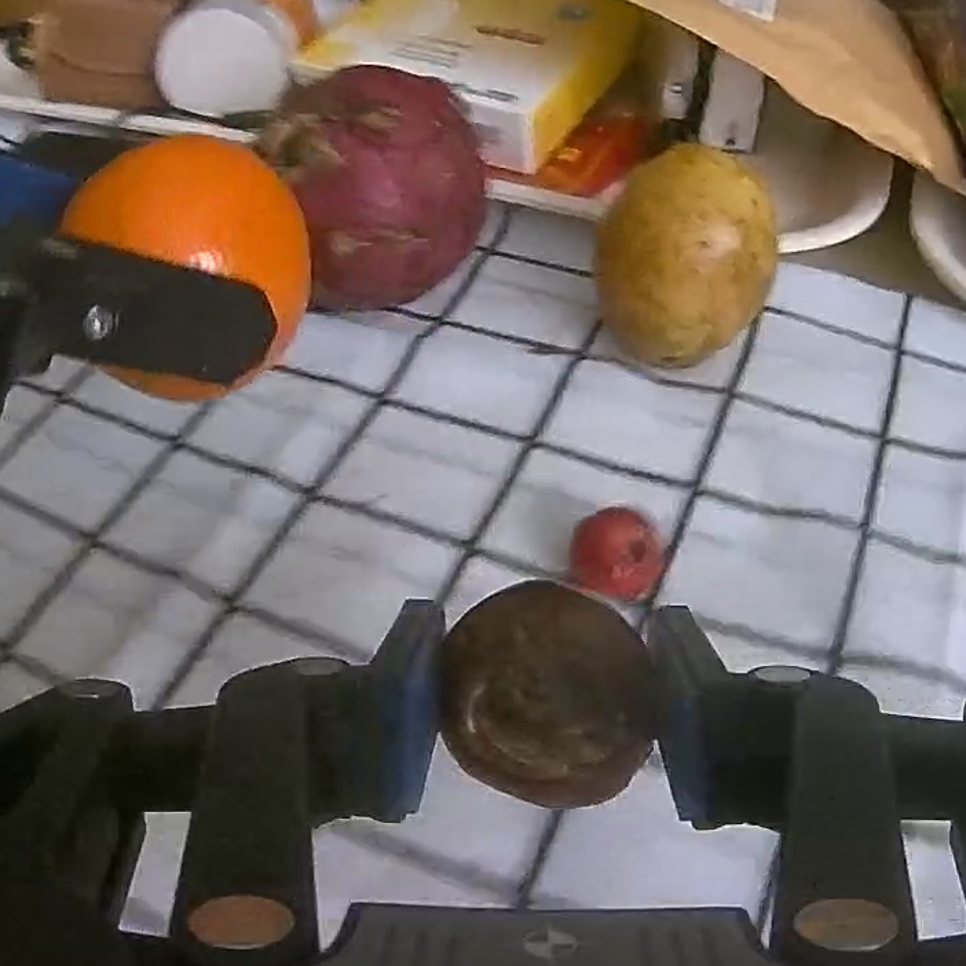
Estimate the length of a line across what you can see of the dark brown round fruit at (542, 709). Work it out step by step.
True span ≈ 2.9 cm
Opposite edges: (509, 796), (586, 595)
Apparent span = sqrt((586 - 509)^2 + (796 - 595)^2) = 215 px
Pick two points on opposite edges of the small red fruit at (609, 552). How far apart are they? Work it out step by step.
True span ≈ 2.3 cm
Opposite edges: (569, 542), (665, 566)
Apparent span = sqrt((665 - 569)^2 + (566 - 542)^2) = 99 px
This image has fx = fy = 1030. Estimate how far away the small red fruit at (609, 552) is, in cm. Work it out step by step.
Depth = focal length * true span / apparent span = 1030 * 2.3 / 99 = 23.9 cm
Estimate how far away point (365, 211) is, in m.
0.28
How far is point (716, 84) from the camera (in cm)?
37.7
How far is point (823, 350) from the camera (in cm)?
30.9
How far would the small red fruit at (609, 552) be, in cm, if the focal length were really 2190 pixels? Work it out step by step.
Depth = focal length * true span / apparent span = 2190 * 2.3 / 99 = 50.9 cm
